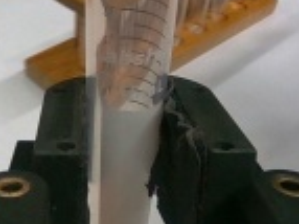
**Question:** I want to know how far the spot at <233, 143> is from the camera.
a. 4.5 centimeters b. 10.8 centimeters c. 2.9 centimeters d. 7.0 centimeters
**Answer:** d

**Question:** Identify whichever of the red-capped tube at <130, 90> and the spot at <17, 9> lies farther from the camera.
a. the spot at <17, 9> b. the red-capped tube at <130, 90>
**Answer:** a

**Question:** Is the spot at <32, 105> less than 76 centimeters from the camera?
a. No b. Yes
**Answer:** b

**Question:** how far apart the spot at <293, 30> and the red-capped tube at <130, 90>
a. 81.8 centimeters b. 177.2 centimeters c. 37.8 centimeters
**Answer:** c

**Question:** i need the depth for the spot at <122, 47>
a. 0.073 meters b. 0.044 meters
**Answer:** a

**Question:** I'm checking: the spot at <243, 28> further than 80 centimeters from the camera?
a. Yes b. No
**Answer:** b

